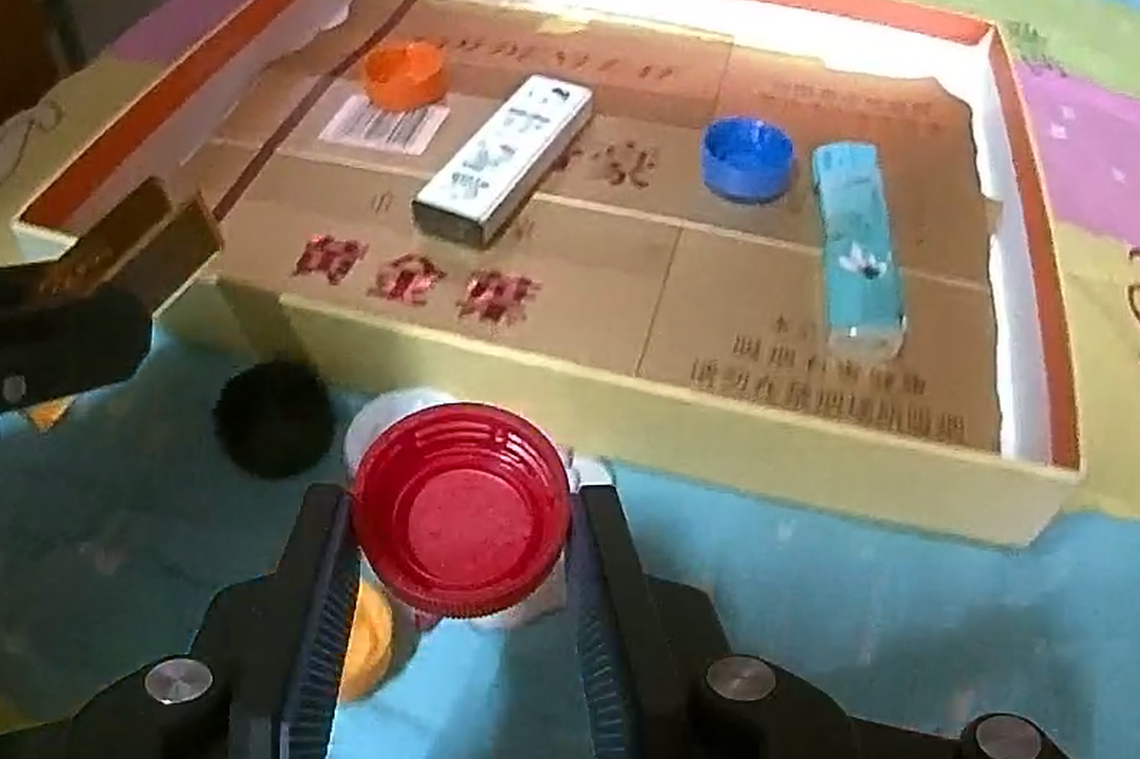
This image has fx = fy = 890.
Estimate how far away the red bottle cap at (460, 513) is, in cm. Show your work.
True size ~ 3.1 cm
Edge pixels: (460, 401), (460, 619)
Apparent size = 619 - 401 = 218 px
Depth = focal length * true size / apparent size = 890 * 3.1 / 218 = 12.7 cm
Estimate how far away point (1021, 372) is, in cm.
21.3
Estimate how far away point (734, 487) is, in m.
0.203
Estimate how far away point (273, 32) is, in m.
0.360
